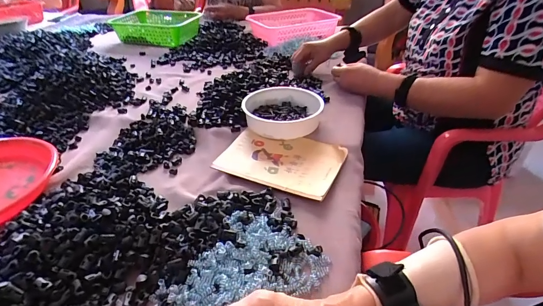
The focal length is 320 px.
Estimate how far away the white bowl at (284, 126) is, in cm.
66.3
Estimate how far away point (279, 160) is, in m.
0.566
